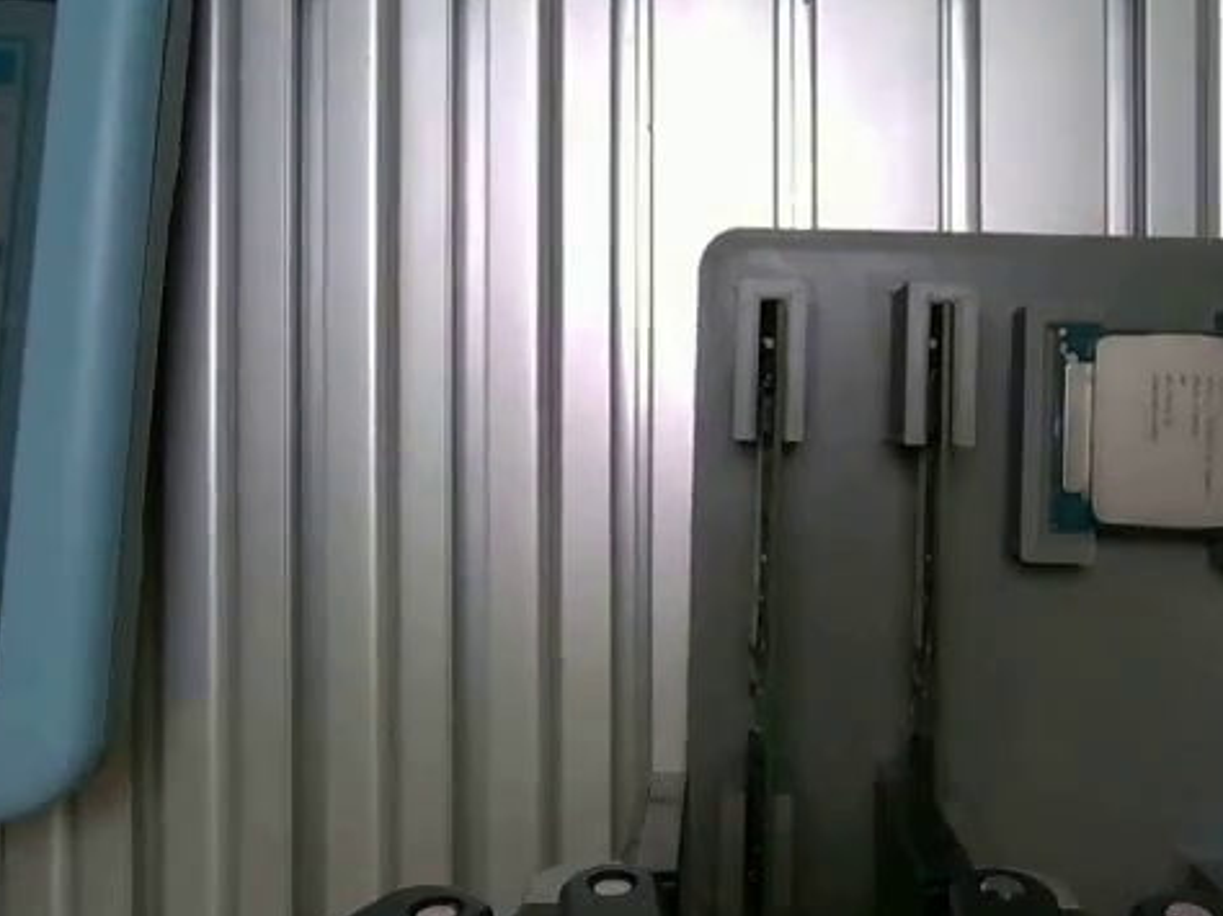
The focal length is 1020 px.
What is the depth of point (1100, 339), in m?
0.223
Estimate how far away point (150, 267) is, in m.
0.225
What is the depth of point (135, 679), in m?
0.255
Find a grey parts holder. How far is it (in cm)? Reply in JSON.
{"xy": [1152, 705], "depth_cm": 23.4}
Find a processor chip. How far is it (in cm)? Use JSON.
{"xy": [1180, 429], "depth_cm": 22.0}
